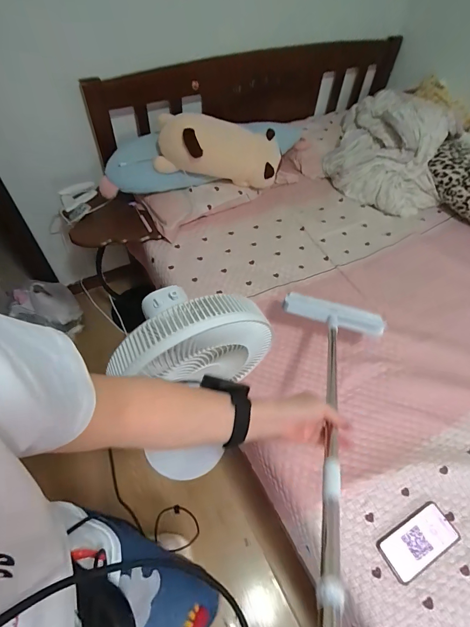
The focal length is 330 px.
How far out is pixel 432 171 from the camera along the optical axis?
131.7 centimetres

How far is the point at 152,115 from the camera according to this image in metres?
1.301

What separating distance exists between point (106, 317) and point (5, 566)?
1.725 metres

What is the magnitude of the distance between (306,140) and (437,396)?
1233mm

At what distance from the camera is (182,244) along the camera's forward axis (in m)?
1.164

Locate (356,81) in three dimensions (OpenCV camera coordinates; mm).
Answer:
(624, -1191, 1694)

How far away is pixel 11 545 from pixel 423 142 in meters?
1.568

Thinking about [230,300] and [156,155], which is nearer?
[230,300]

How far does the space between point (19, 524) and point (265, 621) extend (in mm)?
1335

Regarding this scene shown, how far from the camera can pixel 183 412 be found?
14.85 inches

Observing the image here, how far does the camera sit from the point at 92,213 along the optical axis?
123.9 centimetres

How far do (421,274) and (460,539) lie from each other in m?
0.766

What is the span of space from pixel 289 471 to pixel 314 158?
1.319 meters

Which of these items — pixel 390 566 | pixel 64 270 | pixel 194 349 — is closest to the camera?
pixel 194 349

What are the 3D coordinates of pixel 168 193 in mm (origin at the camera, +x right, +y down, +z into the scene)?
(-242, -440, 1210)

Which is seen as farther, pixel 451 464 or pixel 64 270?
pixel 64 270

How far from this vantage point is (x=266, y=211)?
1.320 metres

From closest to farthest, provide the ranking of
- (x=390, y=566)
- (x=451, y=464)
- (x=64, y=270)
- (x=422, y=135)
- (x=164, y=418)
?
(x=164, y=418) < (x=390, y=566) < (x=451, y=464) < (x=422, y=135) < (x=64, y=270)

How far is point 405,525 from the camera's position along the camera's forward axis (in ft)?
2.283

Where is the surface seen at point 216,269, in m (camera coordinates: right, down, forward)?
(-0.063, -0.148, 1.111)

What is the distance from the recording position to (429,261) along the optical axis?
1164mm

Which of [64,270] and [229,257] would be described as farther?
[64,270]

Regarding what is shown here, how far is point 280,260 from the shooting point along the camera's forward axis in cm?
116.0
